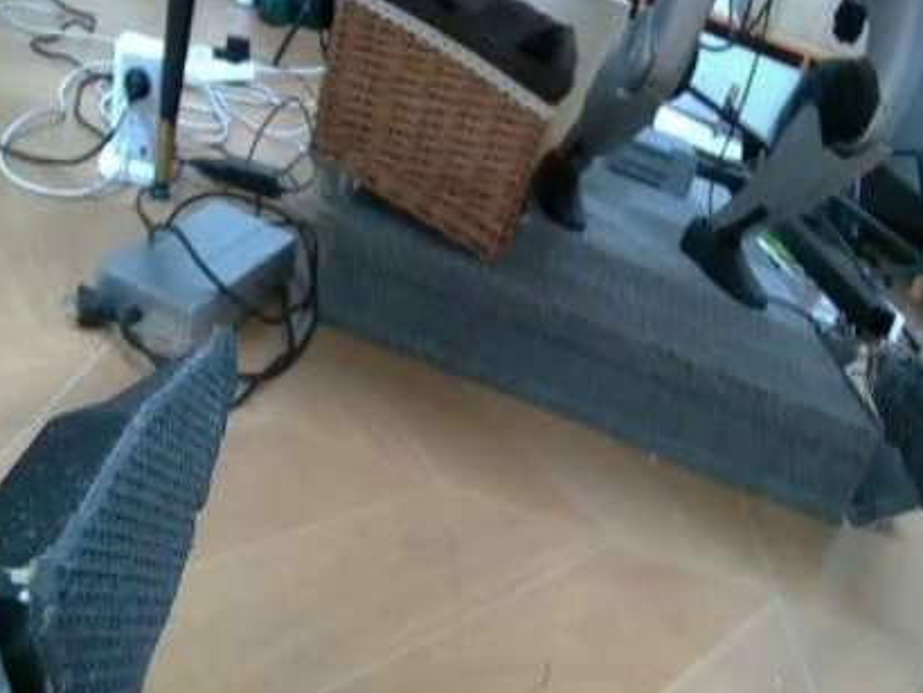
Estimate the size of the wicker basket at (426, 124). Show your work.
Physical size ~ 28.4 cm
Endpoints: (330, 67), (527, 184)
Size in pixels = sqrt((527 - 330)**2 + (184 - 67)**2) = 229 px
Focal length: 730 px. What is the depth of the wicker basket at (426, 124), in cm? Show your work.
Distance = focal length * physical size / size in pixels = 730 * 28.4 / 229 = 90.5 cm
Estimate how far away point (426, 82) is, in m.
0.936
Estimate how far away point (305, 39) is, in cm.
219.2
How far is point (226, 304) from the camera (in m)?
0.897
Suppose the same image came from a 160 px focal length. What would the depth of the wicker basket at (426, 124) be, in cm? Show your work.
Distance = focal length * physical size / size in pixels = 160 * 28.4 / 229 = 19.8 cm
